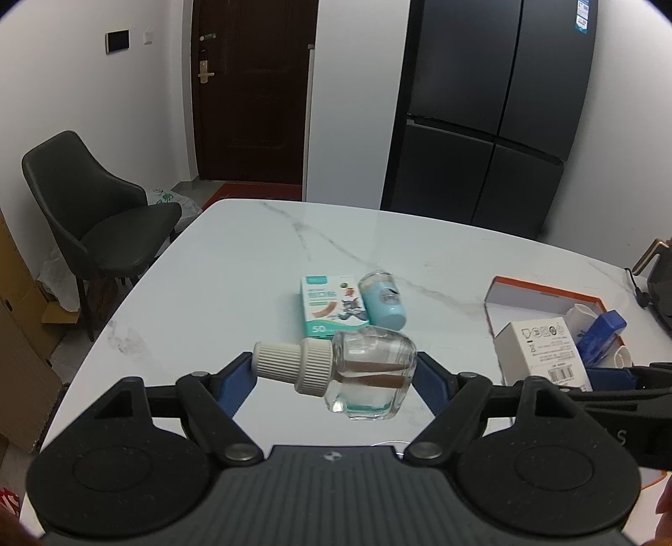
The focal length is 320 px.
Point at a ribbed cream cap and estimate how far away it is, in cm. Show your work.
Position in the image: (304, 364)
Opposite edges: (252, 360), (331, 369)
Apparent span = sqrt((331 - 252)**2 + (369 - 360)**2) = 80 px
Actual span ~ 3.3 cm
Depth = focal length * actual span / apparent span = 320 * 3.3 / 80 = 13.2 cm
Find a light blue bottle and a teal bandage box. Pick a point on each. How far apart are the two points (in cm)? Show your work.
Light blue bottle: at (379, 290), depth ~ 36.7 cm
Teal bandage box: at (332, 300), depth ~ 36.5 cm
Offset across the image ~ 5.6 cm
Depth offset = 36.7 - 36.5 = 0.2 cm
Straight-line distance = sqrt(offset across the image**2 + depth offset**2) = sqrt(5.6**2 + 0.2**2) = 5.6 cm
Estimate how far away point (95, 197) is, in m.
0.946
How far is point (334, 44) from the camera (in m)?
0.931
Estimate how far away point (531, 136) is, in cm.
107.5
